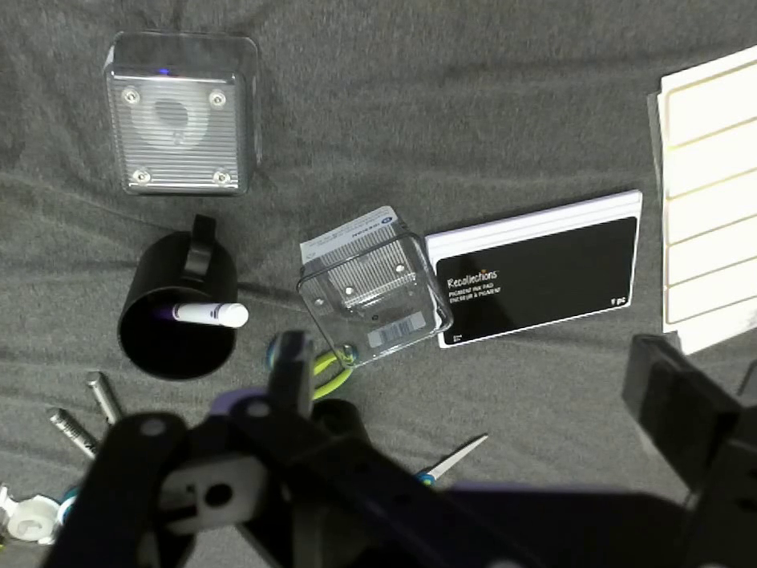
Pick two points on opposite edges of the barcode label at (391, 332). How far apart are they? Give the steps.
Physical span ≈ 5.3 cm
Opposite edges: (369, 343), (424, 318)
Span in pixels = sqrt((424 - 369)^2 + (343 - 318)^2) = 60 px
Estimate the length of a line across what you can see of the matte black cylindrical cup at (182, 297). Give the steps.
Physical span ≈ 7.5 cm
Opposite edges: (127, 296), (235, 298)
Span in pixels = sqrt((235 - 127)^2 + (298 - 296)^2) = 108 px
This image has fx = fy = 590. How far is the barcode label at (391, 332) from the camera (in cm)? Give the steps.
Distance from the camera = focal length * physical span / span in pixels = 590 * 5.3 / 60 = 52.1 cm
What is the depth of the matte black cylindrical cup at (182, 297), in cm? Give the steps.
Distance from the camera = focal length * physical span / span in pixels = 590 * 7.5 / 108 = 41.0 cm
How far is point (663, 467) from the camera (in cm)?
76.2
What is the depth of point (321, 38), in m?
0.429
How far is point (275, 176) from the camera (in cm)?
48.1
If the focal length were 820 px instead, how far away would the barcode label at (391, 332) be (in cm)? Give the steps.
Distance from the camera = focal length * physical span / span in pixels = 820 * 5.3 / 60 = 72.4 cm
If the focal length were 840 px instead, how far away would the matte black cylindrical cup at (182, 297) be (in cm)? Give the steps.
Distance from the camera = focal length * physical span / span in pixels = 840 * 7.5 / 108 = 58.3 cm
